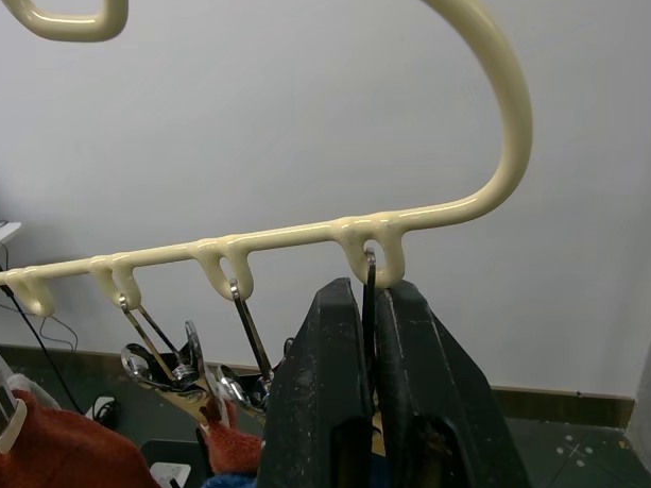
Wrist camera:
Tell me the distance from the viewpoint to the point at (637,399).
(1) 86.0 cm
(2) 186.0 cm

1

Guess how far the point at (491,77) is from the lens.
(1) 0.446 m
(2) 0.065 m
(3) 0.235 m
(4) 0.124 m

2

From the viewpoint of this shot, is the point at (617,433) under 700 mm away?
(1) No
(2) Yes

1

